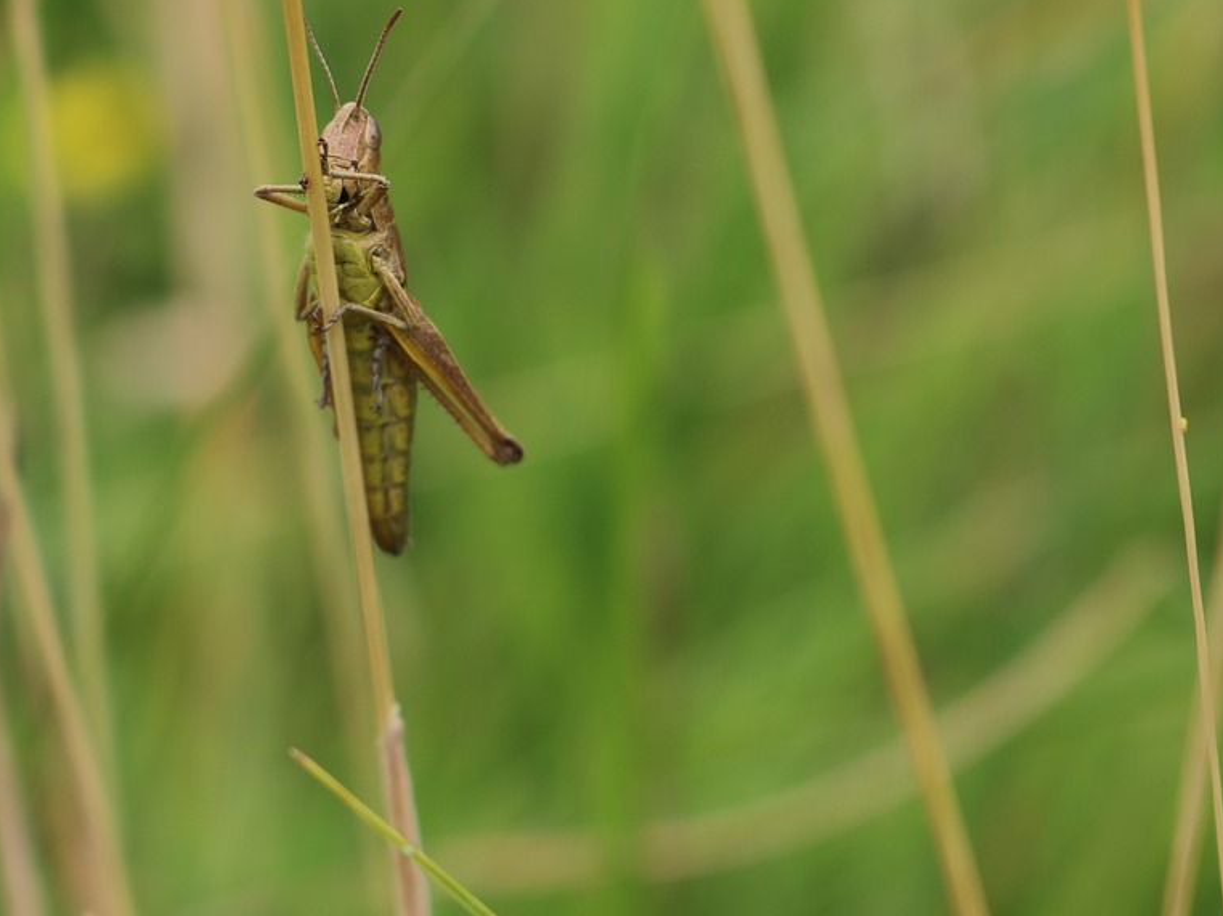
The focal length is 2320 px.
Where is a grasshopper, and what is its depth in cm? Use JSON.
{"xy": [381, 310], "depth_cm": 12.2}
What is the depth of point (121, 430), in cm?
16.7
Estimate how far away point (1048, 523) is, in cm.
14.8
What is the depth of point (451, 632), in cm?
15.1
